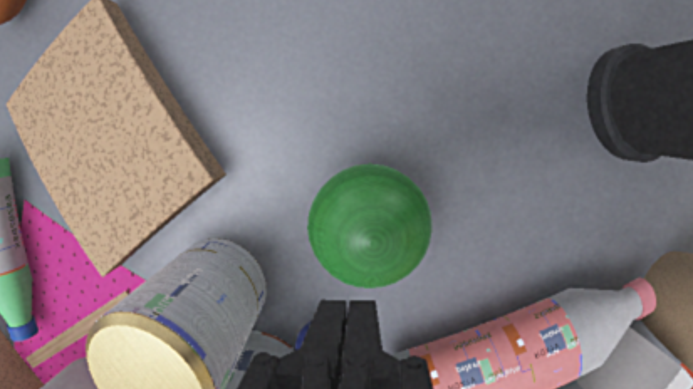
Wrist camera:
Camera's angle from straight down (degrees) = 9
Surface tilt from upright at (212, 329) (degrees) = 0
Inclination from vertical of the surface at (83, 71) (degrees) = 90
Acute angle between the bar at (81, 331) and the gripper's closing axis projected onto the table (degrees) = 29
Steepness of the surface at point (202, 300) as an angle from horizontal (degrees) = 90
